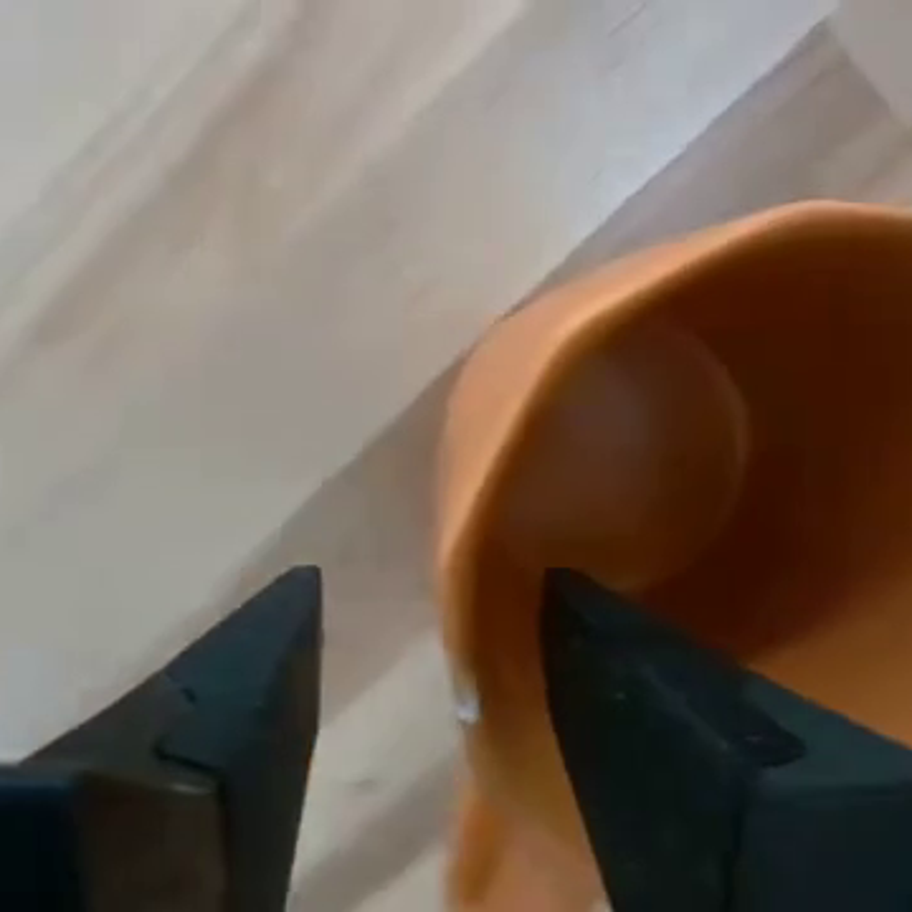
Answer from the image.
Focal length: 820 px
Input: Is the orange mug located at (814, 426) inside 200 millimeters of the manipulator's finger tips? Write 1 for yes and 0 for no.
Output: 1
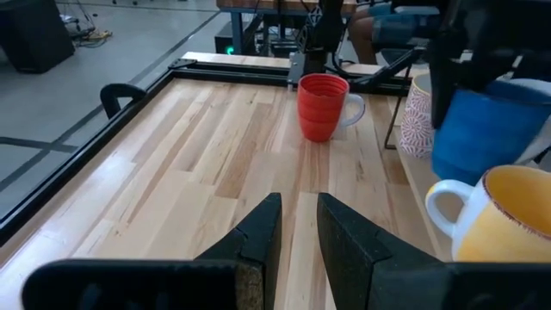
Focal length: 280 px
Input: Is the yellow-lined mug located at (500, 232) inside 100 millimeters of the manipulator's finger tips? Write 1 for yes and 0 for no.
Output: 0
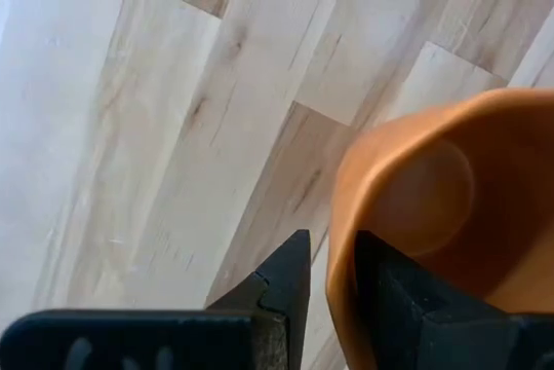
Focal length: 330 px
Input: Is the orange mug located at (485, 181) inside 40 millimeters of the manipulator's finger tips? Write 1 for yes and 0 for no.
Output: 0
